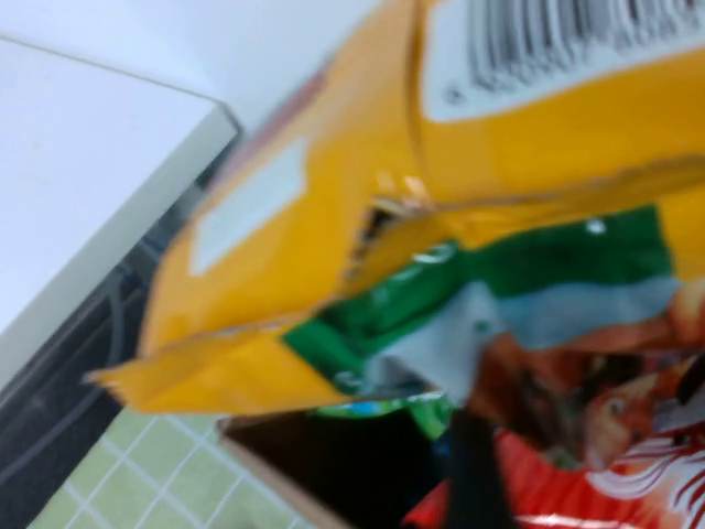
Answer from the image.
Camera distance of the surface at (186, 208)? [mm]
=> ~679 millimetres
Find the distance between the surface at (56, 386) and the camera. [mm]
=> ~1546 millimetres
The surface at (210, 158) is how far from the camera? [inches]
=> ~24.7 inches
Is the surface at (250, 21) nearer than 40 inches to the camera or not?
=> yes
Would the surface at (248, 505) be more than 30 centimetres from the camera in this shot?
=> yes
